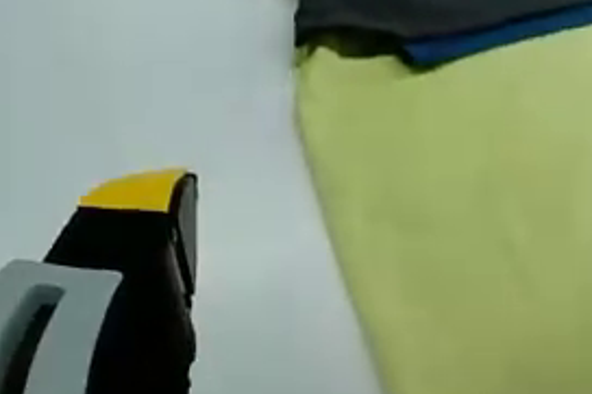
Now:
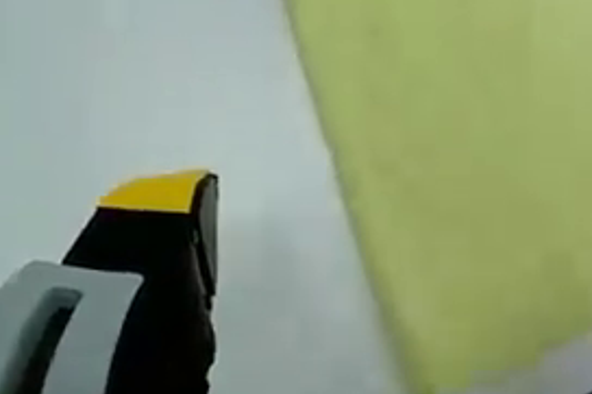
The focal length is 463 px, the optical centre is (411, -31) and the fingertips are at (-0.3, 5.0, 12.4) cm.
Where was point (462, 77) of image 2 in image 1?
[499, 265]
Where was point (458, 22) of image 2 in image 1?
[495, 210]
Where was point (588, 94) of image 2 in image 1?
out of view
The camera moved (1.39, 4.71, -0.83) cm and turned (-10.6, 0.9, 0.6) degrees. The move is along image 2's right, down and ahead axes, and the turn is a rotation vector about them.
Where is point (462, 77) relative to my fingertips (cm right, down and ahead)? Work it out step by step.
Match in image 1: (499, 265)
Lens distortion: too large to triangulate
Depth by eye ~ 18.9 cm
Right of the camera = (x - centre x) * depth / focal length = (462 - 411) * 18.9 / 463 = 2.1 cm
Down from the camera = (y - centre y) * depth / focal length = (77 - (-31)) * 18.9 / 463 = 4.4 cm
From the fingertips = (right, down, depth) - fingertips = (2.1, 4.4, 18.9) - (-0.3, 5.0, 12.4) = (2.4, -0.6, 6.5) cm
Would the fingertips close on that exact spot? no
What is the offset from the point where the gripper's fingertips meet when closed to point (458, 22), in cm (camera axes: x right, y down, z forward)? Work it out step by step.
Match in image 1: (495, 210)
Lens distortion: too large to triangulate
Depth by eye ~ 20.7 cm
Right of the camera = (x - centre x) * depth / focal length = (458 - 411) * 20.7 / 463 = 2.1 cm
Down from the camera = (y - centre y) * depth / focal length = (22 - (-31)) * 20.7 / 463 = 2.4 cm
From the fingertips = (right, down, depth) - fingertips = (2.1, 2.4, 20.7) - (-0.3, 5.0, 12.4) = (2.4, -2.6, 8.3) cm
Would the fingertips close on that exact spot? no
